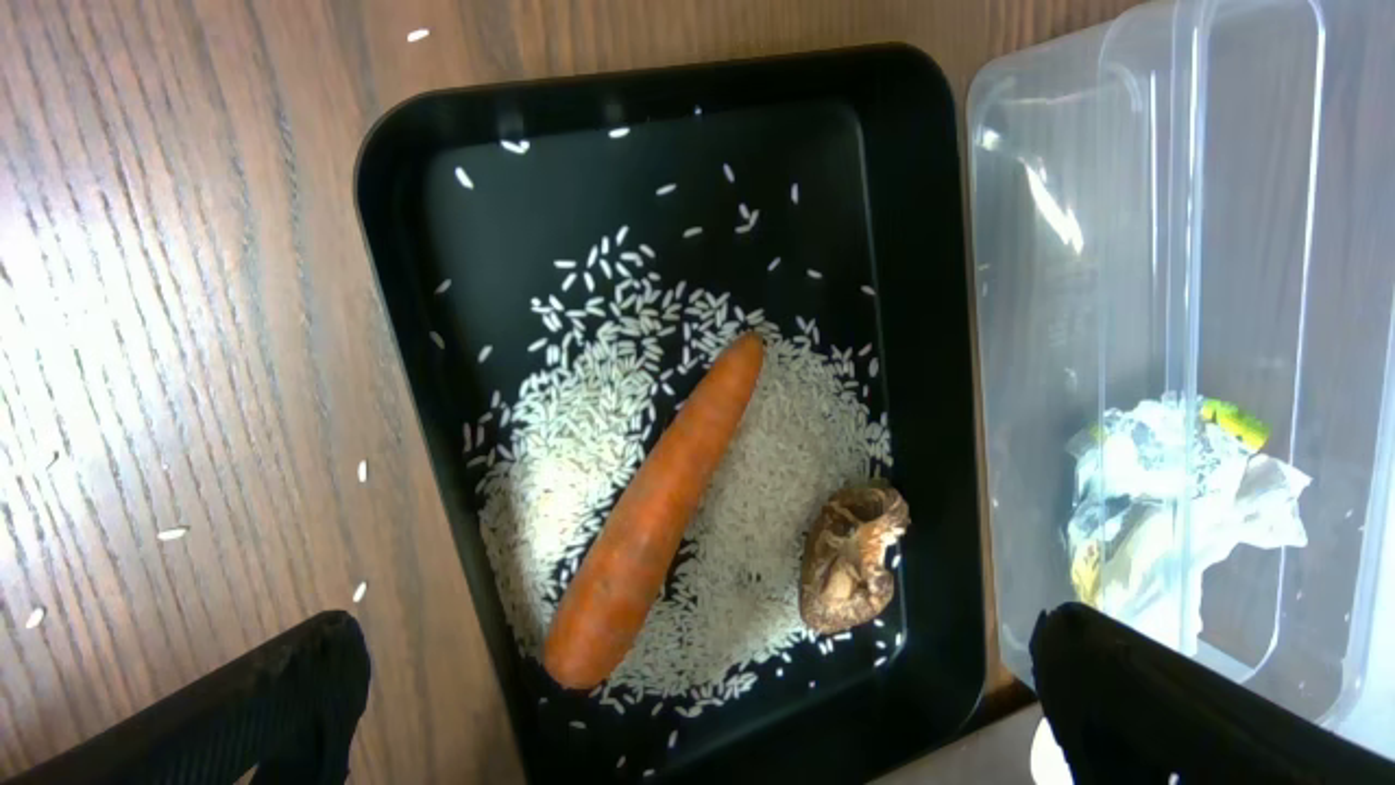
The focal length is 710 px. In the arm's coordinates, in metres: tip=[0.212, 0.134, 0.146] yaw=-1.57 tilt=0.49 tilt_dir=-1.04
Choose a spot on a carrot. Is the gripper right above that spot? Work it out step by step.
Carrot: at (613, 592)
Spot straight below the gripper: (501, 404)
Gap right in the picture ≈ 0.030 m
Gap up in the picture ≈ -0.061 m
Picture right, in the arm's axes = (cos(yaw), sin(yaw)) = (cos(-1.57), sin(-1.57)) = (0.001, -1.000)
Picture up, in the arm's axes = (-sin(yaw), cos(yaw)) = (1.000, 0.001)
Move = gap right × picture right + gap up × picture up = 0.030 × (0.001, -1.000) + (-0.061) × (1.000, 0.001) = (-0.061, -0.030) m
Target = tip + move = (0.212, 0.134) + (-0.061, -0.030) = (0.151, 0.104) m
Length of the move = √((-0.061)² + (-0.030)²) = 0.068 m
Lined up (within 0.02 m)? 0.068 ≥ 0.02, so no
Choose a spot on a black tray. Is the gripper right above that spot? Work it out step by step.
Black tray: at (831, 121)
Spot straight below the gripper: (501, 404)
Gap right in the picture ≈ 0.122 m
Gap up in the picture ≈ 0.097 m
Picture right, in the arm's axes = (cos(yaw), sin(yaw)) = (cos(-1.57), sin(-1.57)) = (0.001, -1.000)
Picture up, in the arm's axes = (-sin(yaw), cos(yaw)) = (1.000, 0.001)
Move = gap right × picture right + gap up × picture up = 0.122 × (0.001, -1.000) + 0.097 × (1.000, 0.001) = (0.097, -0.122) m
Target = tip + move = (0.212, 0.134) + (0.097, -0.122) = (0.309, 0.012) m
Length of the move = √(0.097² + (-0.122)²) = 0.156 m
Lined up (within 0.02 m)? 0.156 ≥ 0.02, so no
